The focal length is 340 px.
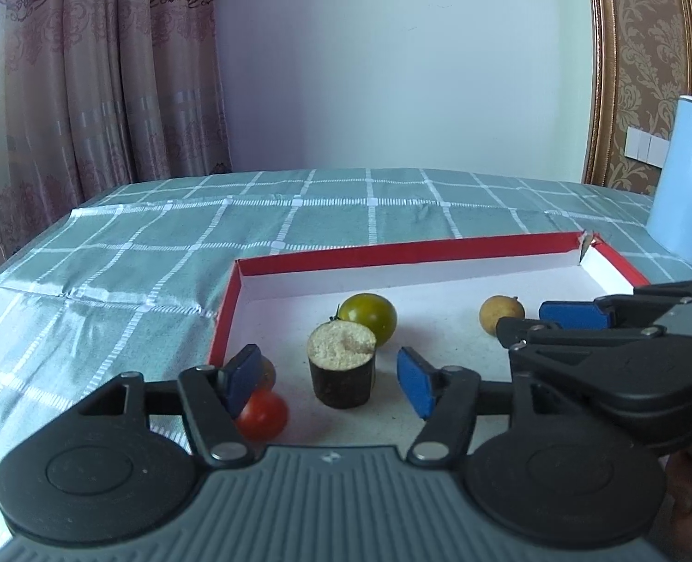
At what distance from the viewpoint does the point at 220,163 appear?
1177 mm

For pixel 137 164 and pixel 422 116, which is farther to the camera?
pixel 422 116

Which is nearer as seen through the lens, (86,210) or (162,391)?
(162,391)

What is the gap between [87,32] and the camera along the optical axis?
0.456 meters

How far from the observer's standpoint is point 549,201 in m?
0.442

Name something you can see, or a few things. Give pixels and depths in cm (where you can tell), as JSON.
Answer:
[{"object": "tan longan", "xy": [501, 313]}, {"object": "cut dark-skinned eggplant stub", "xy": [343, 366], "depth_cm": 15.3}, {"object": "green tomato", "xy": [369, 312], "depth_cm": 19.3}, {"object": "light blue jug", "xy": [682, 180]}, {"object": "red cherry tomato", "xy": [263, 415], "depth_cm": 14.5}]

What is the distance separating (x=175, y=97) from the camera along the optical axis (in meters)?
0.902

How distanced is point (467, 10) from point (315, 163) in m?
0.717

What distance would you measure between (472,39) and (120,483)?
3.607 feet

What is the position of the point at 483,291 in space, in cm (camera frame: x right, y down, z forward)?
(10.7, 0.9, 25.3)

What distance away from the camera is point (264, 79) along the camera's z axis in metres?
0.997

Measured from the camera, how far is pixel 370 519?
45 millimetres

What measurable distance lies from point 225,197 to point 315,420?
1.110ft

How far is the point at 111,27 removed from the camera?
54.9 centimetres

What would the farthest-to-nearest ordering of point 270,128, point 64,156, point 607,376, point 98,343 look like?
point 270,128 → point 64,156 → point 98,343 → point 607,376

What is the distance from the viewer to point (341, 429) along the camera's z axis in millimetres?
160

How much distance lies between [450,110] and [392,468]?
1048mm

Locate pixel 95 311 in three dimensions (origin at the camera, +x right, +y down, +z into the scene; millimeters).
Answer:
(-208, 27, 231)
